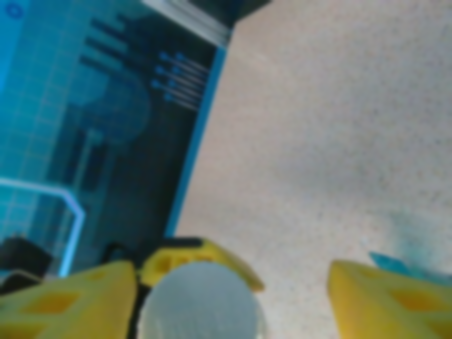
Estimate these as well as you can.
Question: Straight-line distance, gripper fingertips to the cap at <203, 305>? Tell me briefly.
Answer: Looks like 13 mm.

